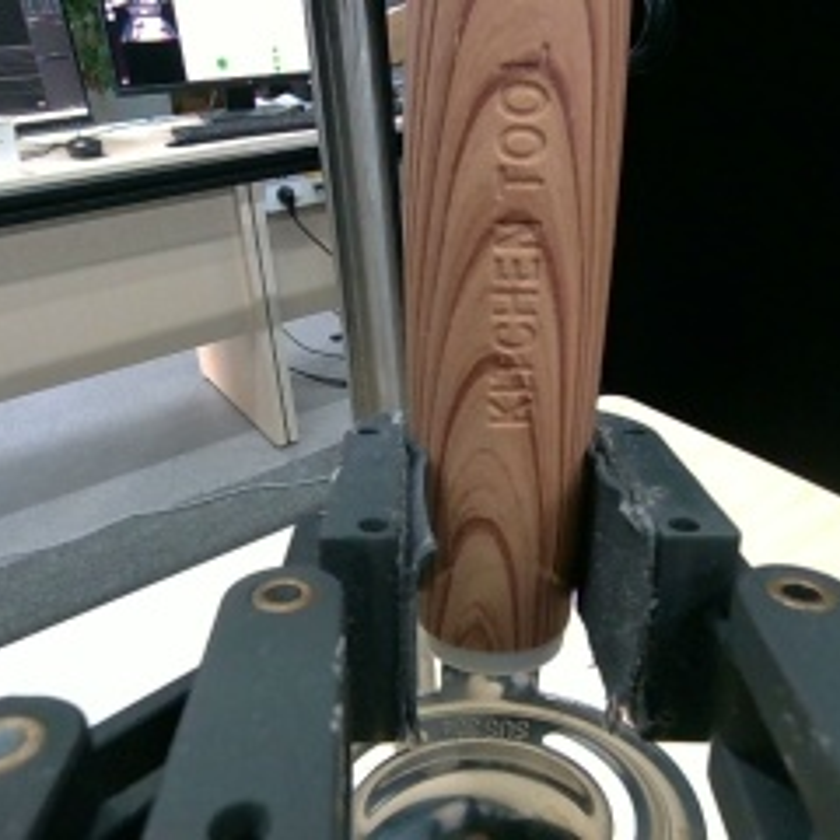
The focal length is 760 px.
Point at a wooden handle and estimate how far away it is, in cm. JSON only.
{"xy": [512, 127], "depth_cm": 8.1}
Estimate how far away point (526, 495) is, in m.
0.093
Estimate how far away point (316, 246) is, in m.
1.508
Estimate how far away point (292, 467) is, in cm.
159.8
